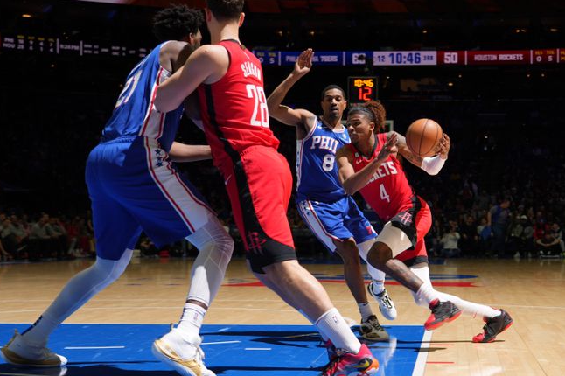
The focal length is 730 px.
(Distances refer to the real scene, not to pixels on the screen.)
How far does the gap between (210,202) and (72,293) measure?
20999 millimetres

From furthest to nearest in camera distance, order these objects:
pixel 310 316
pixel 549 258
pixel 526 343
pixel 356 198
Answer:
1. pixel 356 198
2. pixel 549 258
3. pixel 526 343
4. pixel 310 316

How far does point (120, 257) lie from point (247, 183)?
0.99 meters

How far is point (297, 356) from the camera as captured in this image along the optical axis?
15.7 feet

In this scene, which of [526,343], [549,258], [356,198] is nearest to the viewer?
[526,343]

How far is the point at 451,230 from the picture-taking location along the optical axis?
1983 cm

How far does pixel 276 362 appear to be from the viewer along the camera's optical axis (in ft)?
15.0

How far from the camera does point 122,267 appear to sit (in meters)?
4.34

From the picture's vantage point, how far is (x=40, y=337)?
173 inches

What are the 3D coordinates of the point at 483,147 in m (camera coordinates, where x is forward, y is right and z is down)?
(31.46, 8.73, -1.77)

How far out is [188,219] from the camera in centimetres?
397

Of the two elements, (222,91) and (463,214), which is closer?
(222,91)

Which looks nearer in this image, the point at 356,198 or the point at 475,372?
the point at 475,372

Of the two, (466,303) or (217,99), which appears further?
(466,303)

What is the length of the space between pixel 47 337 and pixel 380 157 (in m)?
2.29

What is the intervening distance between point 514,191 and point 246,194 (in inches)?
941

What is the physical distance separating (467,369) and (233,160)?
1869 mm

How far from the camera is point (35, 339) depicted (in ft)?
14.4

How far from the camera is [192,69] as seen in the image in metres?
3.74

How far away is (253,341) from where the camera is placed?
216 inches

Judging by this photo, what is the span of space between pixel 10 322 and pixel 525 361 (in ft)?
14.9

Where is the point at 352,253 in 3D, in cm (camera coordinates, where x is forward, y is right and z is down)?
(591, 57, 53)

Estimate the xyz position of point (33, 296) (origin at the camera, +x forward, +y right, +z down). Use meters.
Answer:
(9.22, -3.11, 1.36)
